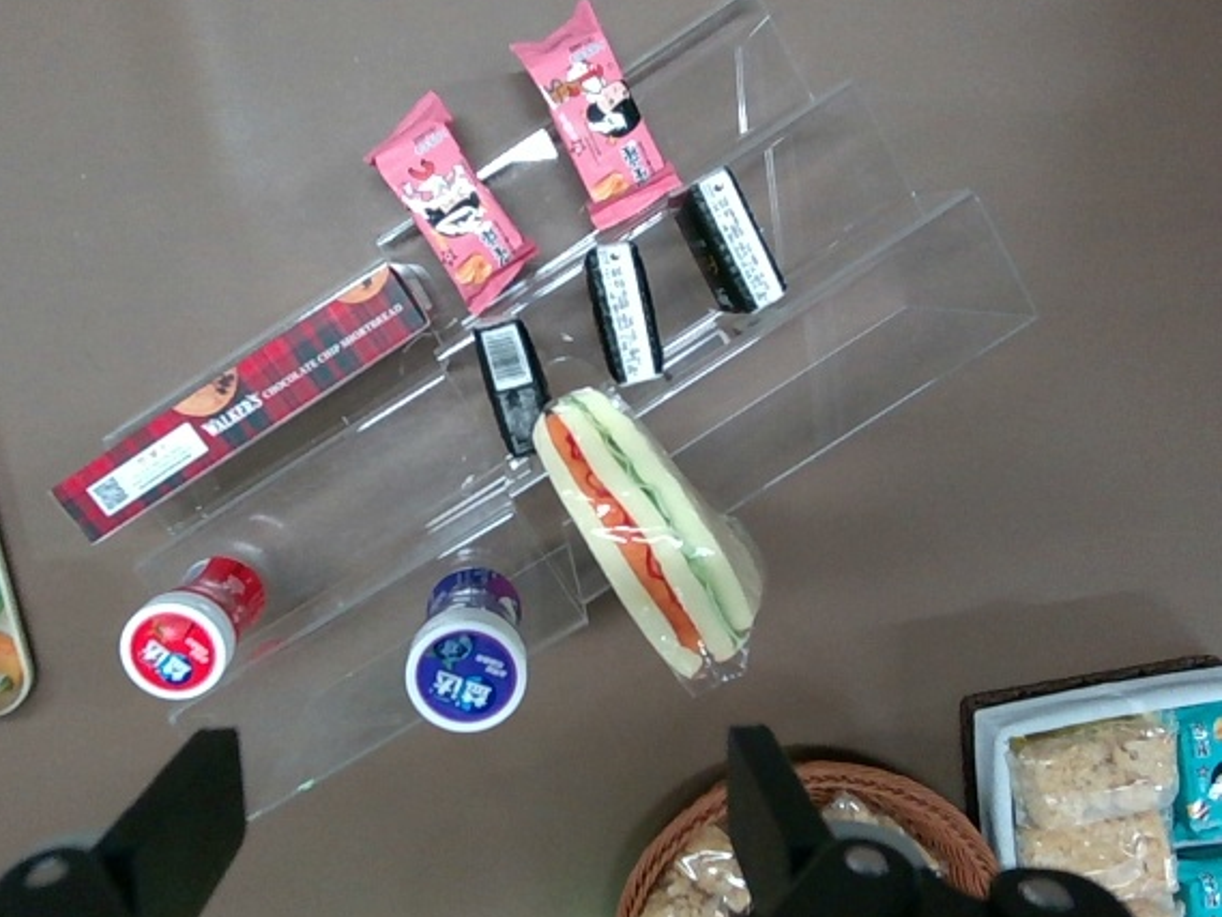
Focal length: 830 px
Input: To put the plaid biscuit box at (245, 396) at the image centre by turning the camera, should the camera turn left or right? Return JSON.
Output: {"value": "left"}
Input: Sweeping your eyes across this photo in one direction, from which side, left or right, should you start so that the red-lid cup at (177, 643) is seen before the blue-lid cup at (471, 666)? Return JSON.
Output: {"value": "left"}
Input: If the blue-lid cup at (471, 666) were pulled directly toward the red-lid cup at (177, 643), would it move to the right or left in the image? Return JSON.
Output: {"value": "left"}
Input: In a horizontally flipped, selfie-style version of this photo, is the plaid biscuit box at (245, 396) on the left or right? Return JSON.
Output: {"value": "right"}
